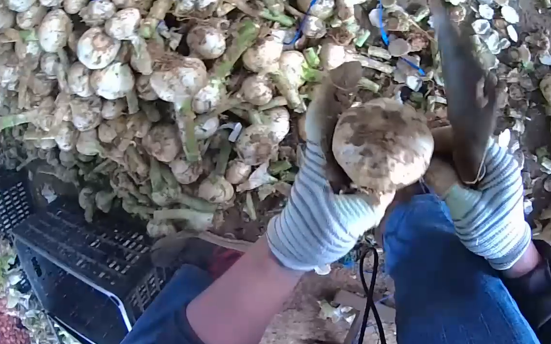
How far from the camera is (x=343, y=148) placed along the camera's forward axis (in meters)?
0.184

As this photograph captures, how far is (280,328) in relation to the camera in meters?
0.674

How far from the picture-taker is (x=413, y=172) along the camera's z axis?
0.168 meters

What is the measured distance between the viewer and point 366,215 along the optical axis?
0.612 ft

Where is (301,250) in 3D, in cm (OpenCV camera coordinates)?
(1.9, 5.6, 20.7)

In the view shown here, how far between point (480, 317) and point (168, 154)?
422 mm

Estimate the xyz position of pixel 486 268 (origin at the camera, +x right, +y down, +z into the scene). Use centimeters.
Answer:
(18.5, 7.8, 20.3)

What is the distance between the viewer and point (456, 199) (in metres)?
0.194

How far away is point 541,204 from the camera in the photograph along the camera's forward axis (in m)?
0.373

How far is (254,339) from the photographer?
0.265 metres

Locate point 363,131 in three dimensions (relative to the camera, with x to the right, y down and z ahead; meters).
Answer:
(0.053, -0.026, 0.175)

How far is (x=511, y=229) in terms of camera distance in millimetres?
172

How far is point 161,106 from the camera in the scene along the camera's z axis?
0.392m
